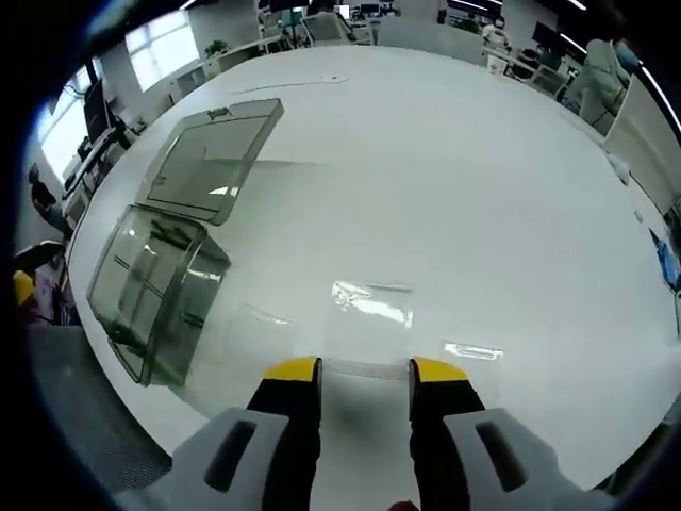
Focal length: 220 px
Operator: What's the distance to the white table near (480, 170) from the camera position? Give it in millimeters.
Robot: Close to 202 millimeters.
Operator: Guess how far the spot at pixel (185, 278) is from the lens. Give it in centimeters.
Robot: The depth is 10.7 centimeters.
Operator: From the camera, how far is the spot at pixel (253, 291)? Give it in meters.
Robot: It's about 0.147 meters away.
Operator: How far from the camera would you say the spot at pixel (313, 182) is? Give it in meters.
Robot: Maybe 0.194 meters.
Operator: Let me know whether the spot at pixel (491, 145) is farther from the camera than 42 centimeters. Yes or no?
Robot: no
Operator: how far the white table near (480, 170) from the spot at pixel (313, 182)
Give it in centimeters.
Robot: The distance is about 17.4 centimeters.
